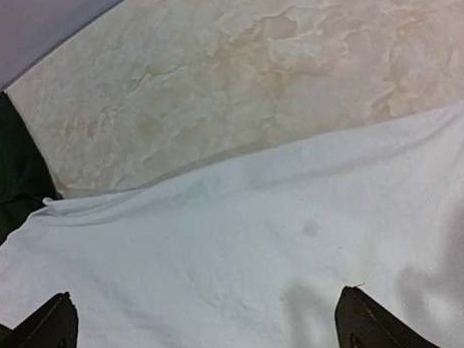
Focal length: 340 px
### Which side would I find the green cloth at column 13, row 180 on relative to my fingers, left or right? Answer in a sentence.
For alignment with the green cloth at column 13, row 180, the direction of travel is left.

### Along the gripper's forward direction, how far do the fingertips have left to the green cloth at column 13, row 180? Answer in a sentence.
In the pointing direction, the distance still to close between the jaws and the green cloth at column 13, row 180 is 9.3 inches.

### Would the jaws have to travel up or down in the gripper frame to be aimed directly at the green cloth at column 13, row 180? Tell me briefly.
It's down in the gripper's frame.

